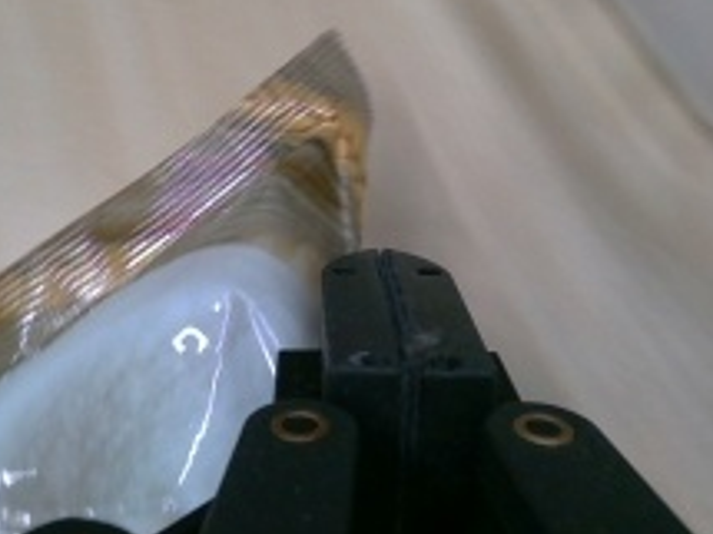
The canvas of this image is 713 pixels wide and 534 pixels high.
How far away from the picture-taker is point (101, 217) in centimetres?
12.8

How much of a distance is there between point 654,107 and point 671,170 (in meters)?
0.015

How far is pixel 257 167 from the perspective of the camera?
126 mm

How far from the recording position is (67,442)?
10.1 cm

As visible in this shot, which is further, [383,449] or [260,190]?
[260,190]

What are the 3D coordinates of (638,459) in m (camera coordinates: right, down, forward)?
(0.048, 0.033, 0.128)

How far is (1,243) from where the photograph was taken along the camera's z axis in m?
0.145

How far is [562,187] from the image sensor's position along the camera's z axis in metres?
0.147

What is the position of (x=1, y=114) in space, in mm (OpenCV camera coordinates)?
(-80, -34, 157)

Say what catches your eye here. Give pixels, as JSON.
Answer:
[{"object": "clear snack packet", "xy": [104, 406]}]

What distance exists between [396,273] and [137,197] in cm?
5.6

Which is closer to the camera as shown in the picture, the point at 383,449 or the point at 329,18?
the point at 383,449

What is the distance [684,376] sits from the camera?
13.3 centimetres

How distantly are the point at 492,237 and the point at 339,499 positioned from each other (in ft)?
0.302

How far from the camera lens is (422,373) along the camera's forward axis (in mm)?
75

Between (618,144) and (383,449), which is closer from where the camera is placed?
(383,449)

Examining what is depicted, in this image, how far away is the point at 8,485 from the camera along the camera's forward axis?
98mm
